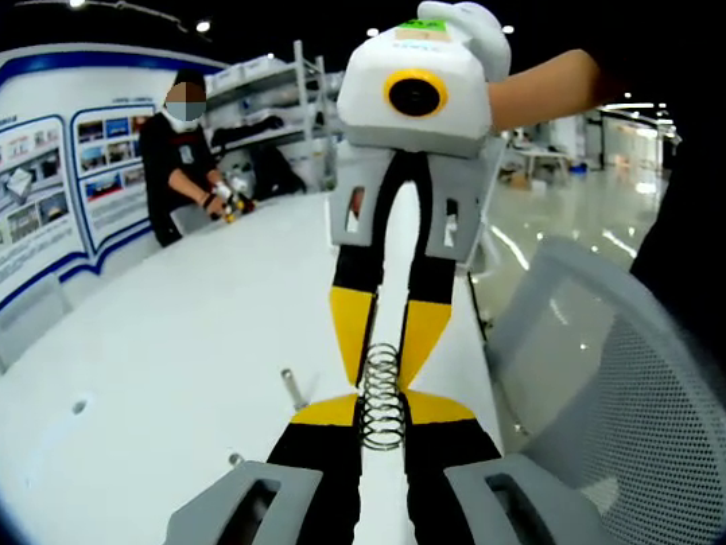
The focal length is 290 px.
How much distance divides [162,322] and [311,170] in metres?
2.117

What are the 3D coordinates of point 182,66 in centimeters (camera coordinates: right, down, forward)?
(-196.5, -216.2, 198.3)

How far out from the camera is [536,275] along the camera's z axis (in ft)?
0.915

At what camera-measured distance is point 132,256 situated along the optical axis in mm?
1798

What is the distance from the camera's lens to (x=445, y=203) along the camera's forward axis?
0.140 meters

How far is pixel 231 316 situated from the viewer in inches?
19.14

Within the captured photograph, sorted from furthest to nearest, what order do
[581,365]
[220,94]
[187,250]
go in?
[220,94] > [187,250] > [581,365]

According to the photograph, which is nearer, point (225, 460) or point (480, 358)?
point (225, 460)

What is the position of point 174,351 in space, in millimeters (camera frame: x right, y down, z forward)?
(-323, 139, 398)

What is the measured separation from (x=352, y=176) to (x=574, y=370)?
0.255m

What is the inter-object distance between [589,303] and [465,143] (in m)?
0.200

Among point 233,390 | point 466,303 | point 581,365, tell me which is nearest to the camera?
point 581,365

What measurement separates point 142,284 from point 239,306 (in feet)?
1.629

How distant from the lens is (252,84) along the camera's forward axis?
1.987 m

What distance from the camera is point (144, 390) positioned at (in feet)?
1.015

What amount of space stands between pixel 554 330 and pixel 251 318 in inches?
18.14

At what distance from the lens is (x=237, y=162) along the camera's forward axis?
2496 mm

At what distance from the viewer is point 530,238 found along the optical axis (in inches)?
85.17

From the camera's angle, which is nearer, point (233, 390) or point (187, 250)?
point (233, 390)

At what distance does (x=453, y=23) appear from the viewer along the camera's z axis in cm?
9.4

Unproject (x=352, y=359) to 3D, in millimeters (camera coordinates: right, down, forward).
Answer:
(-5, 42, 133)

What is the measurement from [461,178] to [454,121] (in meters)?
0.034

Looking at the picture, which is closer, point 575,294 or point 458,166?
point 458,166
